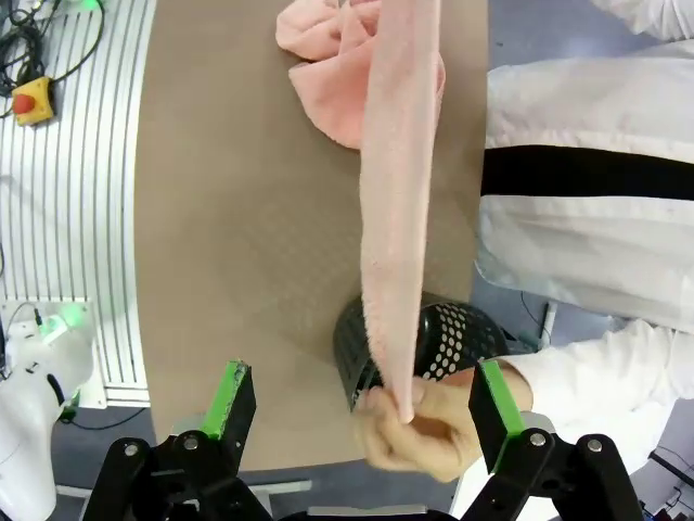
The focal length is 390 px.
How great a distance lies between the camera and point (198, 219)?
1.853ft

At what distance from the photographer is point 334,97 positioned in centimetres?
52.5

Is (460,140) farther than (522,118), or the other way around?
(460,140)

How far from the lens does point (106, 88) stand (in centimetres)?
58.7

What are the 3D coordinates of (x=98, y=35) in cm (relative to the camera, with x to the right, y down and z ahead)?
(-49.1, -45.3, 55.4)

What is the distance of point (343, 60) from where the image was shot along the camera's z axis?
18.89 inches

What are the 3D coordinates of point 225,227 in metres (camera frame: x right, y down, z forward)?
(-0.191, -0.061, 0.579)

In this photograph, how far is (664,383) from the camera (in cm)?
36.8

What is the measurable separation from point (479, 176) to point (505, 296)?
134.3cm

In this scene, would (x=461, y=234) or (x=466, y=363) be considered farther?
(x=461, y=234)

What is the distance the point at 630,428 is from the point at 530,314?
908mm

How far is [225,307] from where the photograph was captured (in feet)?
1.980

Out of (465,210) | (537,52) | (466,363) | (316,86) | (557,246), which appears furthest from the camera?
(537,52)

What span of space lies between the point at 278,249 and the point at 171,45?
1.222 feet

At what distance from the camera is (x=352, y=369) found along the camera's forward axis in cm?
49.2

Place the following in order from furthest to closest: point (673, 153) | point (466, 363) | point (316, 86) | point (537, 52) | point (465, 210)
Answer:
point (537, 52) > point (465, 210) > point (466, 363) > point (316, 86) > point (673, 153)

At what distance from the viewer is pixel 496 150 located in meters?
0.650

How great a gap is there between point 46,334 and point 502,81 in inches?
39.12

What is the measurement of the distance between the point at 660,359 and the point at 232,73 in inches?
28.47

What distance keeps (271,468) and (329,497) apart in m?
1.404

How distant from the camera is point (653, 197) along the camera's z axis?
38.0 cm

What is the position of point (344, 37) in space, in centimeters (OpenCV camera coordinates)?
(-0.7, -31.5, 47.4)

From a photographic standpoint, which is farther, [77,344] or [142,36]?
[77,344]
